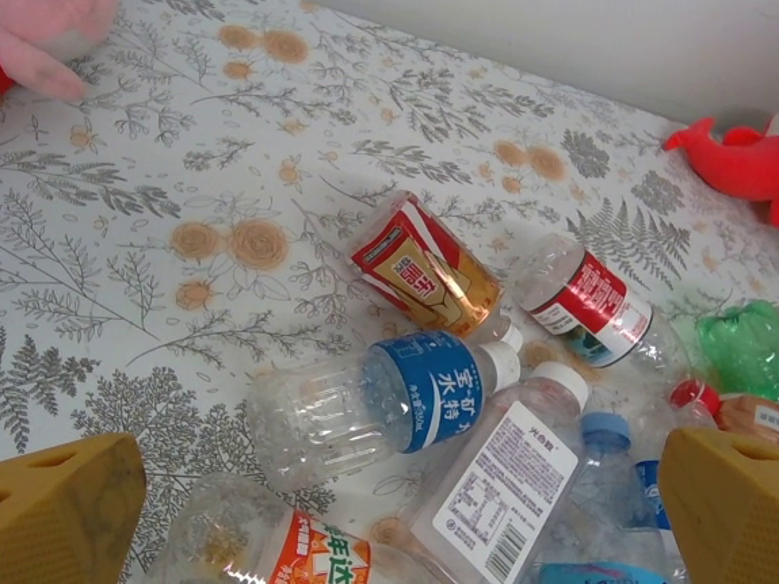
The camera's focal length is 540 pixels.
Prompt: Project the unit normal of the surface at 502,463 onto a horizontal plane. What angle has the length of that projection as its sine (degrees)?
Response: 1 deg

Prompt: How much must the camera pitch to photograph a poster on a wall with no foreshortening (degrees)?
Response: 57 deg

